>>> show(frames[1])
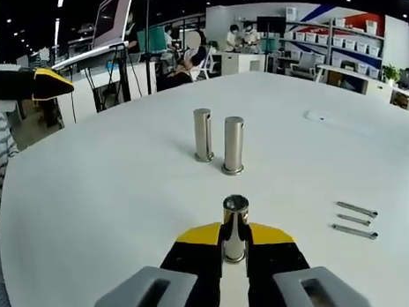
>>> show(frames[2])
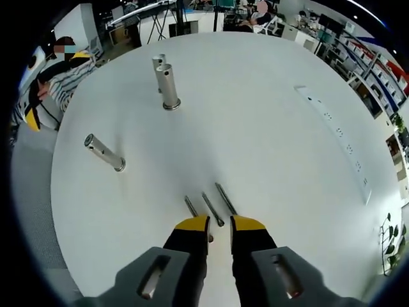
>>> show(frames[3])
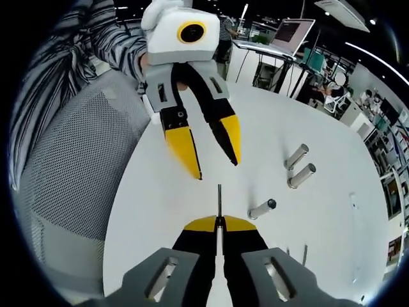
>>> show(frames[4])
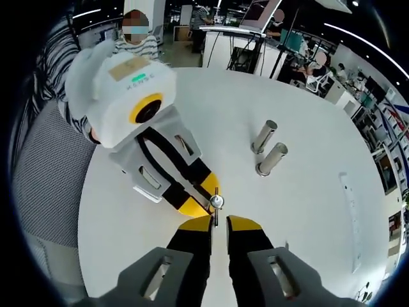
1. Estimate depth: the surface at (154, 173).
120 mm.
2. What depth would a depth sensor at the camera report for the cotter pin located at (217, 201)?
118 mm.
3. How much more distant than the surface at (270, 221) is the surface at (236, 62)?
1918 mm.
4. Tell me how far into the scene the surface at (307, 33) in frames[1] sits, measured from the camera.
3604 mm.
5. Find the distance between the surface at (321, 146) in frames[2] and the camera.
171 mm.
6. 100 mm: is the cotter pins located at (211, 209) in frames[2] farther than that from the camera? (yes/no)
Yes.
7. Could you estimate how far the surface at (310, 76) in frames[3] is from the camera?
1729 mm.
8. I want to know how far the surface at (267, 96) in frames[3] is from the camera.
443 mm.
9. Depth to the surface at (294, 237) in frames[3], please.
173 mm.
